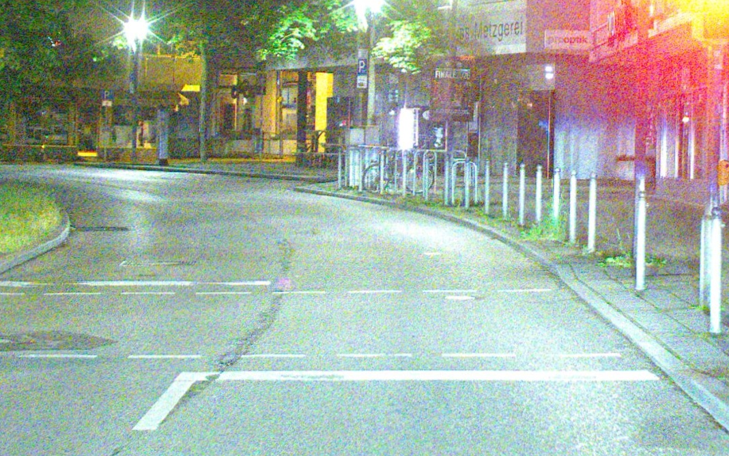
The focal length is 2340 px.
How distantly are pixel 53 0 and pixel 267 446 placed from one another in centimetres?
3166

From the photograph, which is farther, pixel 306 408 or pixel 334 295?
pixel 334 295

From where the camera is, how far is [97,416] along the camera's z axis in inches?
495

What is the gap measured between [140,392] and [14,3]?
2135 centimetres

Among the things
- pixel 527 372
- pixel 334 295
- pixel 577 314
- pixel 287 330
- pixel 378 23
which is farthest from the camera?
pixel 378 23

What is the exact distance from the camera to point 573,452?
11.1 metres

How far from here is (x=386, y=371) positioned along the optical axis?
48.7 ft

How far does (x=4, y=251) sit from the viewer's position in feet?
87.2

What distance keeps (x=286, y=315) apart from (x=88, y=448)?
26.2ft

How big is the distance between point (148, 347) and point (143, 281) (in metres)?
6.99

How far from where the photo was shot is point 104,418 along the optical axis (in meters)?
12.5

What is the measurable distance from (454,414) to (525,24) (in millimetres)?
49248

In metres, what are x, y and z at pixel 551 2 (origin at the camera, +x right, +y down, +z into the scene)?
(4.83, -5.78, 60.20)

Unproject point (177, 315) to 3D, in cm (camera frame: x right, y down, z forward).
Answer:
(-152, 71, 1919)

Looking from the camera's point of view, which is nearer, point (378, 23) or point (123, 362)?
point (123, 362)

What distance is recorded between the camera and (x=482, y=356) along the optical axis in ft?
52.1

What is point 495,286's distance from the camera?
2255cm

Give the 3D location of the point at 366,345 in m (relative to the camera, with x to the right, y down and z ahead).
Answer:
(0.02, 0.83, 16.63)

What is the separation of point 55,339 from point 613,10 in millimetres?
36249

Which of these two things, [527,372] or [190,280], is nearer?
[527,372]

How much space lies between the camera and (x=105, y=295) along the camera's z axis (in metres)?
21.8

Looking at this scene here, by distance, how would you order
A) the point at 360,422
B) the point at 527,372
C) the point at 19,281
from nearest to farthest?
the point at 360,422
the point at 527,372
the point at 19,281

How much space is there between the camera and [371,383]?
46.5 feet
